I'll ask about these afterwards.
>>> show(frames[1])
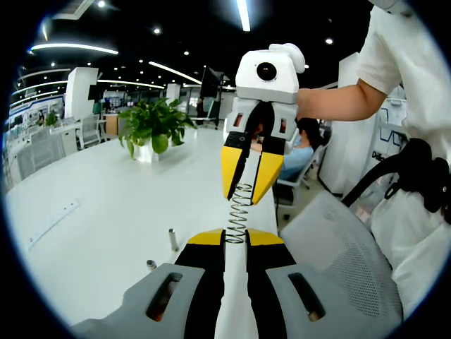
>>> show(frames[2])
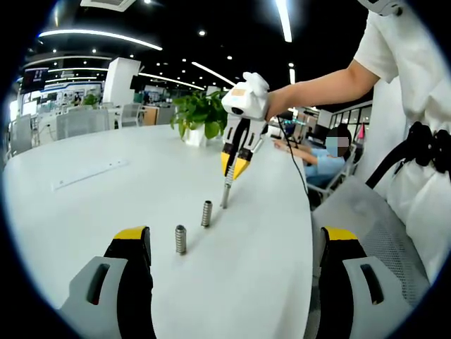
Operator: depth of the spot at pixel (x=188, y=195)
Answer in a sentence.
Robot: The distance from the camera to the spot at pixel (x=188, y=195) is 35.2 cm.
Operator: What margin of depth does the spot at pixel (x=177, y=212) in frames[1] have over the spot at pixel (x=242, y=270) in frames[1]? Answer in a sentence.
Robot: Seen from the camera, the spot at pixel (x=177, y=212) in frames[1] lies further off than the spot at pixel (x=242, y=270) in frames[1] by about 12.9 cm.
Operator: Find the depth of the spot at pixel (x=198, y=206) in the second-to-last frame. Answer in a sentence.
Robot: The camera sees the spot at pixel (x=198, y=206) in the second-to-last frame at a depth of 41.0 cm.
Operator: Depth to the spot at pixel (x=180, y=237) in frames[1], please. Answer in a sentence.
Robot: The depth of the spot at pixel (x=180, y=237) in frames[1] is 29.4 cm.
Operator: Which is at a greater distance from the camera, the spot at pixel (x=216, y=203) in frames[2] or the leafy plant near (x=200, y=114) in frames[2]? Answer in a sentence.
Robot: Depth comparison of the spot at pixel (x=216, y=203) in frames[2] and the leafy plant near (x=200, y=114) in frames[2]: the farther is the leafy plant near (x=200, y=114) in frames[2].
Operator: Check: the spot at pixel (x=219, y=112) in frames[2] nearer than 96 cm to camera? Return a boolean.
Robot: true
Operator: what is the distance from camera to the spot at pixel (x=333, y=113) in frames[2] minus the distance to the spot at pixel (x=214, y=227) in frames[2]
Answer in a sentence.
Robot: How much farther the spot at pixel (x=333, y=113) in frames[2] is than the spot at pixel (x=214, y=227) in frames[2] from the camera: 480.2 cm.
